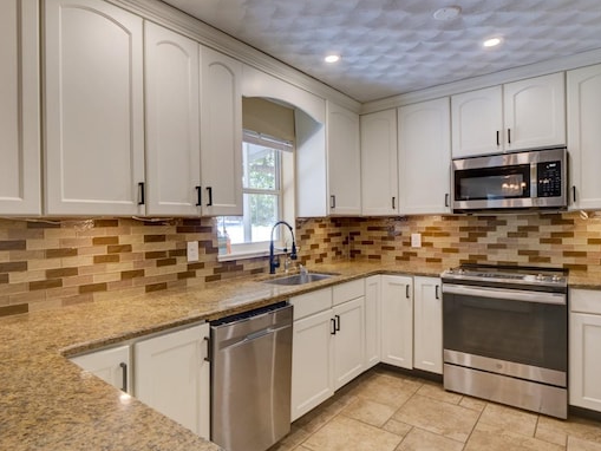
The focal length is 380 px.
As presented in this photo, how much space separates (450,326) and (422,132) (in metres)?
1.62

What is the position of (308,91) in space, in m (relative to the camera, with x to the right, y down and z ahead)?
(0.06, -1.05, 2.98)

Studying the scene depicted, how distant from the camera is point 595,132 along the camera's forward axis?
271 centimetres

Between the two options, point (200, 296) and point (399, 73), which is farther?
point (399, 73)

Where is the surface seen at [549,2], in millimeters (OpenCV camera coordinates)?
(1275, -1146, 2053)

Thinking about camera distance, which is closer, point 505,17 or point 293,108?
point 505,17

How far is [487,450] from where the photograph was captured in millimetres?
2218

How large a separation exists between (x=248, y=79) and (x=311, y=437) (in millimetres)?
2266

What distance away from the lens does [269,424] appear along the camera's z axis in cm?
206

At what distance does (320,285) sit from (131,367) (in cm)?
132

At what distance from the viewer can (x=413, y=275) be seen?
123 inches

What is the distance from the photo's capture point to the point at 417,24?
2.21 m

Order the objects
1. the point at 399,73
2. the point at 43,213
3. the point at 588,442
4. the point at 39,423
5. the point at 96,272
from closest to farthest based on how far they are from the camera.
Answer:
1. the point at 39,423
2. the point at 43,213
3. the point at 96,272
4. the point at 588,442
5. the point at 399,73

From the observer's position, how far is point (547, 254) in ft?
10.2

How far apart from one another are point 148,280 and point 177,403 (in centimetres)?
76

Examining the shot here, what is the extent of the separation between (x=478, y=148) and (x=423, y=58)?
874 mm

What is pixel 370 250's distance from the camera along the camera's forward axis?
12.9ft

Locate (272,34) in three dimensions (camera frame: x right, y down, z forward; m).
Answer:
(-0.17, -1.14, 2.26)

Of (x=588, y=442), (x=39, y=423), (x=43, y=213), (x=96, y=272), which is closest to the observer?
(x=39, y=423)

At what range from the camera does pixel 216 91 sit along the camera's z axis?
2.18 meters

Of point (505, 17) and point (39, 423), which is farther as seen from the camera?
point (505, 17)

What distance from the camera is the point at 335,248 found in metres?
3.88

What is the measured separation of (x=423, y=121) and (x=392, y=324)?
1.75 meters
